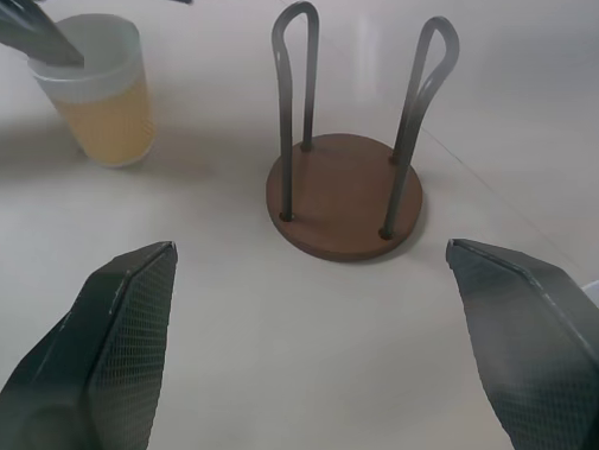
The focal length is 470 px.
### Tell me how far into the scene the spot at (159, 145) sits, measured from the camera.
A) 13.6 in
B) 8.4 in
A

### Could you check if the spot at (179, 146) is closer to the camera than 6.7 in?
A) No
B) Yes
A

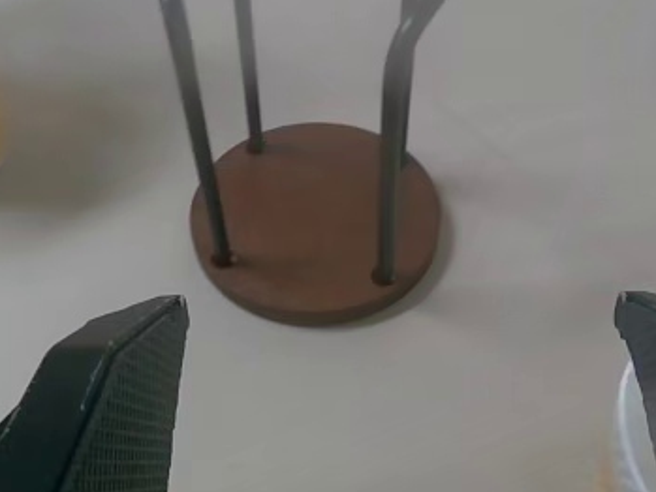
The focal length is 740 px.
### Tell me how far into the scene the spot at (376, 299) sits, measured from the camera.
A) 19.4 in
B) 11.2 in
B

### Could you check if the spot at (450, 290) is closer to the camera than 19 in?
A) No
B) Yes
B

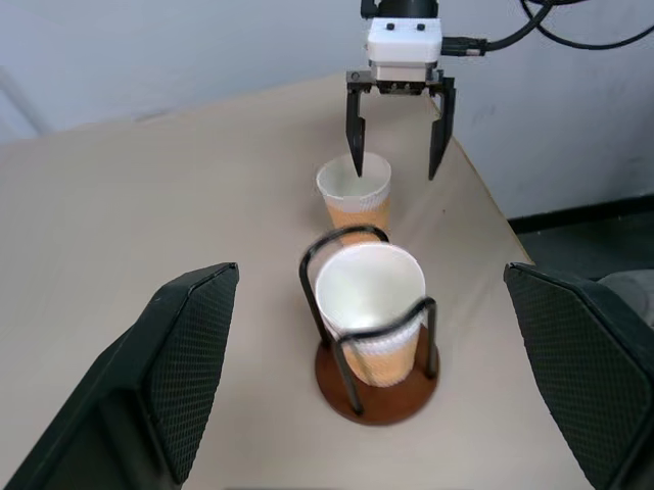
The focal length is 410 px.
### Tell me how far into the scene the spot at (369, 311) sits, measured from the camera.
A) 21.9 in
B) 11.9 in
B

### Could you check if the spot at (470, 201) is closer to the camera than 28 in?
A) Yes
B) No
A

